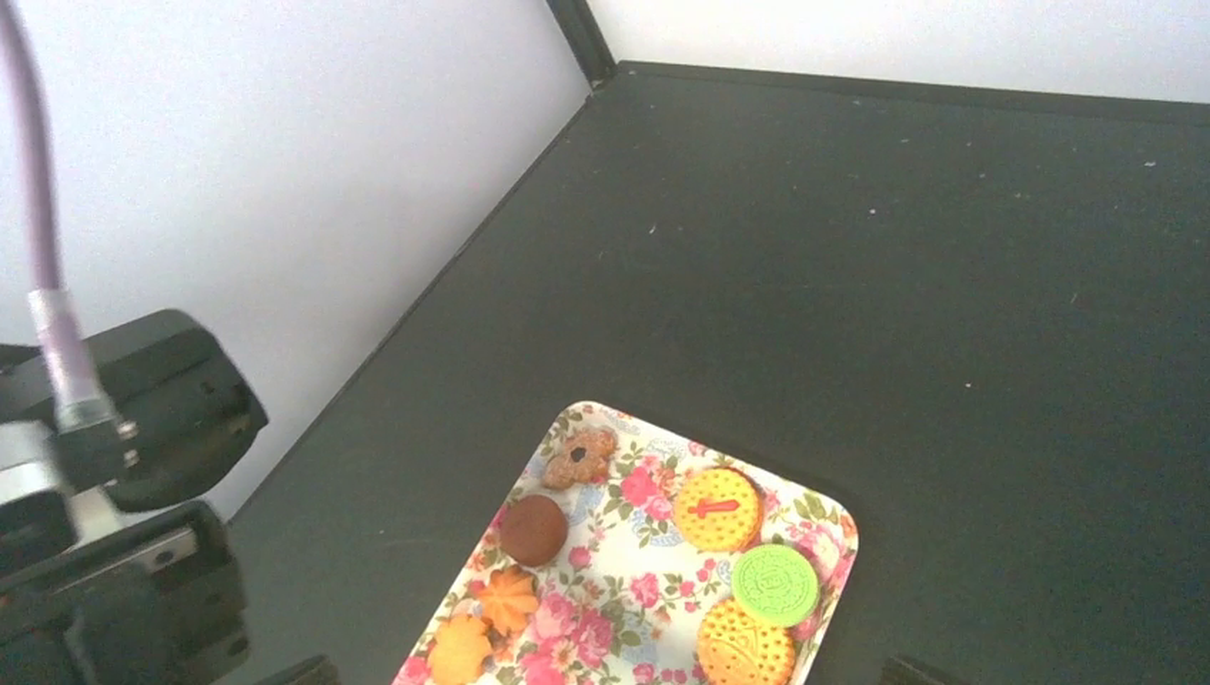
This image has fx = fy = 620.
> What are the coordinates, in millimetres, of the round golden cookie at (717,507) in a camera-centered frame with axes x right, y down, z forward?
68, 93, 352
